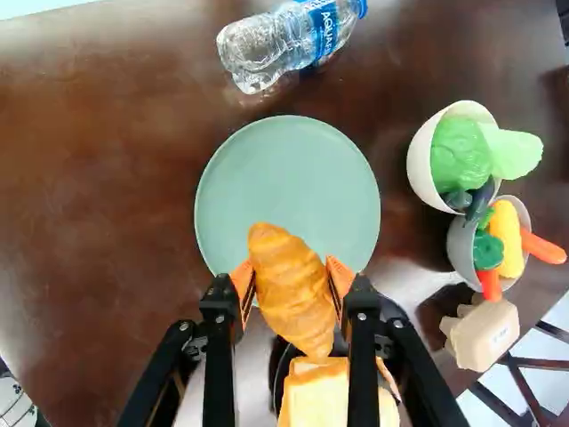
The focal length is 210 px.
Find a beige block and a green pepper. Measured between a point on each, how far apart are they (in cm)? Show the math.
Beige block: pixel (484, 336), depth ≈ 35.2 cm
Green pepper: pixel (488, 252), depth ≈ 32.9 cm
Offset in the image plane ≈ 14.8 cm
Depth offset = 35.2 - 32.9 = 2.3 cm
Straight-line distance = sqrt(offset in the image plane^2 + depth offset^2) = sqrt(14.8^2 + 2.3^2) = 15.0 cm
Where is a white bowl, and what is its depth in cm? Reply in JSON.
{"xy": [422, 170], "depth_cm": 29.5}
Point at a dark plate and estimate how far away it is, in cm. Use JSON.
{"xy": [277, 366], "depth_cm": 29.3}
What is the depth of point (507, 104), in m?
0.42
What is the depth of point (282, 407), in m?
0.28
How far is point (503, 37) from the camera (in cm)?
40.3
